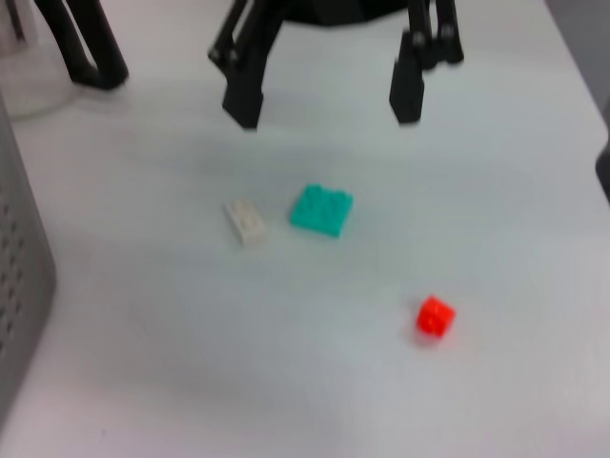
**Does a 1.4cm opening suffice to grasp the teal block near [320, 210] across its width?
Options: No | Yes**
No

**Determine whether the white block near [247, 221] is wider than 0.8cm.
Options: Yes | No**
Yes

**Give an estimate of the distance between the white block near [247, 221] and the teal block near [320, 210].
Options: 4.5cm | 1.3cm | 2.4cm**
4.5cm

